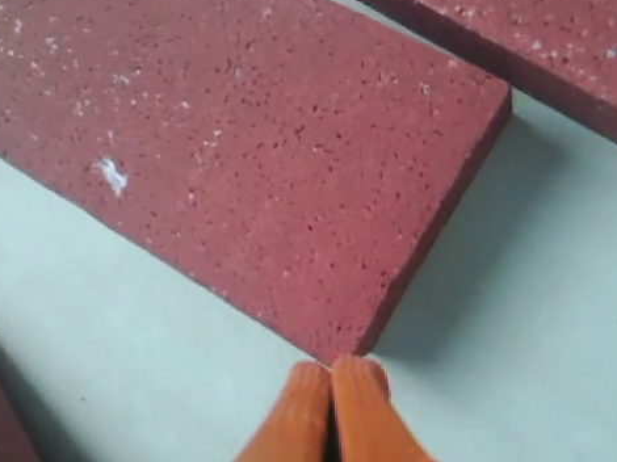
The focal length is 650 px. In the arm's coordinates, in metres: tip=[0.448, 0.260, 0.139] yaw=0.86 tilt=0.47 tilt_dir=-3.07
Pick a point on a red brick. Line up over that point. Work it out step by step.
Red brick: at (296, 145)
Where the gripper would land: (453, 305)
Offset right in the image ≈ -0.051 m
Offset up in the image ≈ 0.061 m
Image right, in the arm's axes = (cos(yaw), sin(yaw)) = (cos(0.86), sin(0.86)) = (0.652, 0.758)
Image up, in the arm's axes = (-sin(yaw), cos(yaw)) = (-0.758, 0.652)
Move = offset right * image right + offset up * image up = -0.051 * (0.652, 0.758) + 0.061 * (-0.758, 0.652) = (-0.079, 0.001) m
New position = tip + move = (0.448, 0.260) + (-0.079, 0.001) = (0.369, 0.261) m
Length of the move = sqrt((-0.079)^2 + 0.001^2) = 0.079 m
Lined up before the move (within 0.02 m)? 0.079 >= 0.02, so no
